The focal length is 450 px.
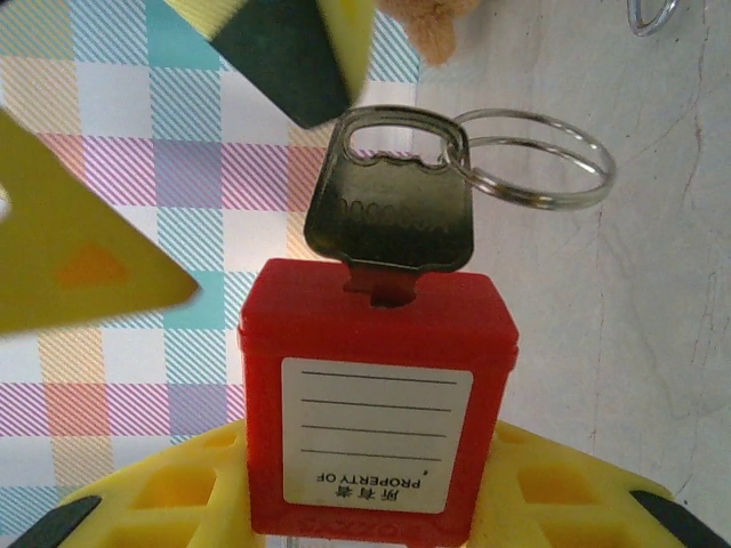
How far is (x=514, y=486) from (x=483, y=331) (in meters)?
0.03

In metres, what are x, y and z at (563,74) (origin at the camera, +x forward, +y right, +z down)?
(0.230, 0.106, -0.104)

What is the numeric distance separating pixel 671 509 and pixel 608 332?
0.15 m

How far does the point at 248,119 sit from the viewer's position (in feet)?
1.92

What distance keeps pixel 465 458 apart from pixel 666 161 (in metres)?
0.15

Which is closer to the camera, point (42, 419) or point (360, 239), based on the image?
point (360, 239)

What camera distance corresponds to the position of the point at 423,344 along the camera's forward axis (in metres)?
0.06

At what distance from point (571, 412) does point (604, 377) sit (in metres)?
0.03

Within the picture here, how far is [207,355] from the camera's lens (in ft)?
2.17

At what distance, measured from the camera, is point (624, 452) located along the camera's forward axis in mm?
177

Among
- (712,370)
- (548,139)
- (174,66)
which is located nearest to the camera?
(712,370)

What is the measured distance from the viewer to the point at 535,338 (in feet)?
0.83

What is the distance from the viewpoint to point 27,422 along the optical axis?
0.66m

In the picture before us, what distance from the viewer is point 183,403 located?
0.68 m

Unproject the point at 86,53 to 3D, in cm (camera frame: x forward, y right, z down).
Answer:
(54.9, -33.8, -27.6)

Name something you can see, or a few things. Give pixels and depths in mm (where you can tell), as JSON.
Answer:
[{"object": "red square padlock", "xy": [377, 412], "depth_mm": 62}, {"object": "key", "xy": [388, 223], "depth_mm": 60}, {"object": "wire ring", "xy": [531, 160]}]

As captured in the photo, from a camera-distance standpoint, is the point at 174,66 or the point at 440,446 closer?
the point at 440,446

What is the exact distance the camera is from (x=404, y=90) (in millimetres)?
587
